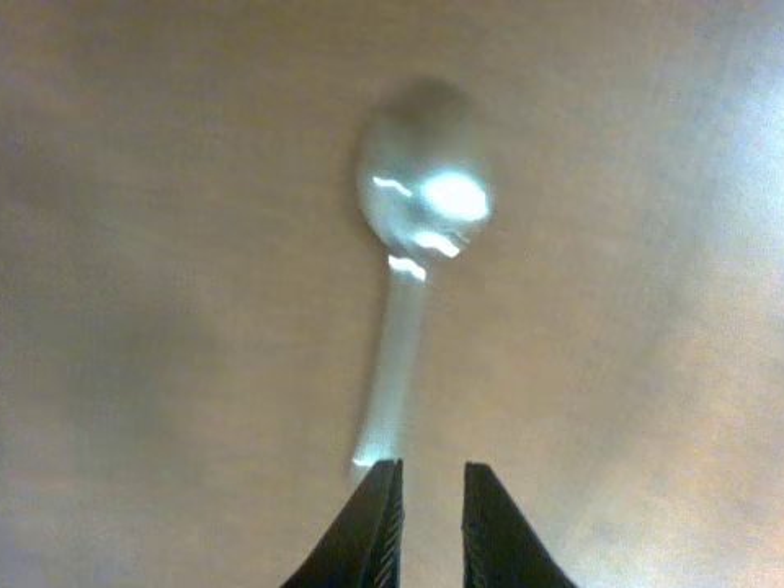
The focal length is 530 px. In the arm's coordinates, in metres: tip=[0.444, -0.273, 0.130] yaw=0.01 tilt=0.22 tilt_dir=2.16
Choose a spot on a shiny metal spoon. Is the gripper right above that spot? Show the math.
Shiny metal spoon: pixel (423, 188)
Spot straight below the gripper: (468, 299)
Offset right in the image: about -0.020 m
Offset up in the image: about 0.046 m
Image right, in the arm's axes = (cos(yaw), sin(yaw)) = (cos(0.01), sin(0.01)) = (1.000, 0.010)
Image up, in the arm's axes = (-sin(yaw), cos(yaw)) = (-0.010, 1.000)
Move = offset right * image right + offset up * image up = -0.020 * (1.000, 0.010) + 0.046 * (-0.010, 1.000) = (-0.020, 0.046) m
Goal = tip + move = (0.444, -0.273) + (-0.020, 0.046) = (0.424, -0.227) m
Length of the move = sqrt((-0.020)^2 + 0.046^2) = 0.050 m
Lined up (within 0.02 m)? 0.050 >= 0.02, so no
